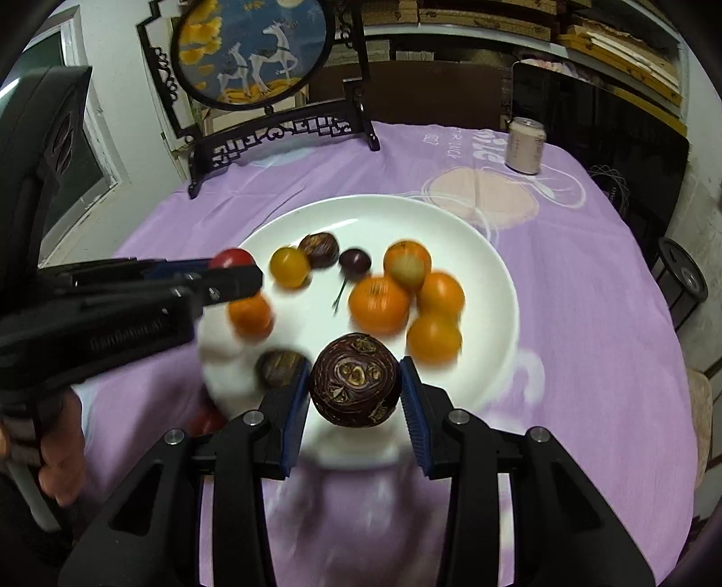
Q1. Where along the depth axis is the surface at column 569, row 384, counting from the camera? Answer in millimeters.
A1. It's about 159 mm away.

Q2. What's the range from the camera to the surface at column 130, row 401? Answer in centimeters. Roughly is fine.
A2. I'd estimate 19 cm.

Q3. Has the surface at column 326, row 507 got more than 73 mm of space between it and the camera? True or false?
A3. true

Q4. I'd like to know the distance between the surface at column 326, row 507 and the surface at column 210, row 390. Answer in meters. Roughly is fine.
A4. I get 0.11 m.

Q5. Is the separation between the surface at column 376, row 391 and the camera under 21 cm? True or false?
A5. true

